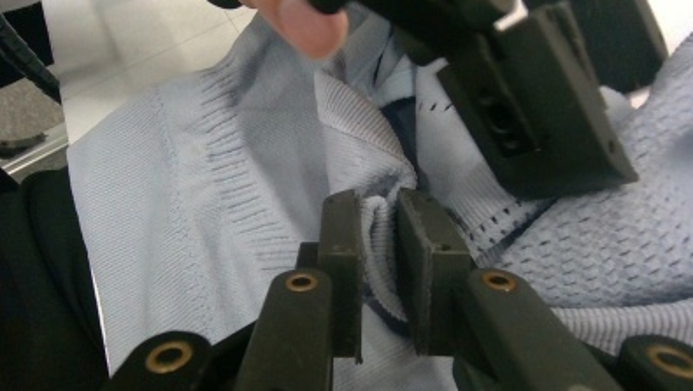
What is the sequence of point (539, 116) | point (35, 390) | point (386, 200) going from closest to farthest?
point (539, 116) → point (386, 200) → point (35, 390)

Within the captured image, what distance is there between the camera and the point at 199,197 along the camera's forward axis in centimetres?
16.0

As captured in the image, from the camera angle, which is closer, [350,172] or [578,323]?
[578,323]

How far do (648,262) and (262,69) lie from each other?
14.6cm

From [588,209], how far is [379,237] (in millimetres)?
51

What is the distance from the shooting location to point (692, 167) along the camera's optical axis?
0.088 m

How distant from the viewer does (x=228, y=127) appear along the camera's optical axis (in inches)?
6.44

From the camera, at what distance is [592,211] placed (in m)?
0.091

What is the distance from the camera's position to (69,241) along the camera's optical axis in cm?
26.1

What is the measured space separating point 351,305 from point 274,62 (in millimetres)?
121

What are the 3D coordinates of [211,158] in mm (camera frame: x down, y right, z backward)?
(-16, -58, -163)

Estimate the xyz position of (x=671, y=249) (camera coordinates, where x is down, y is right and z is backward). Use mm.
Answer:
(11, 66, -78)

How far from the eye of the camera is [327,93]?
0.131 m

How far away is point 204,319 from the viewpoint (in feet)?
0.442

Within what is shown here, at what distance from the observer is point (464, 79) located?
0.064m

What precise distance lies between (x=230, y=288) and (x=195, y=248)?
24mm

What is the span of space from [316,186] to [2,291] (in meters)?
0.239

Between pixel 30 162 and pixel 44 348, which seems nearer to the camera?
pixel 44 348

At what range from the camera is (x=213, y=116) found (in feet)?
0.537

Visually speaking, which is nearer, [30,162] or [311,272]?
[311,272]

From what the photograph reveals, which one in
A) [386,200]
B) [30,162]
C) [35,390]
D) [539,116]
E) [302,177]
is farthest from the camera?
[30,162]

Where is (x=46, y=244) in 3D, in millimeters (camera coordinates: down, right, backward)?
(34, -208, -259)

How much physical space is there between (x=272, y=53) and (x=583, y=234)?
134 mm
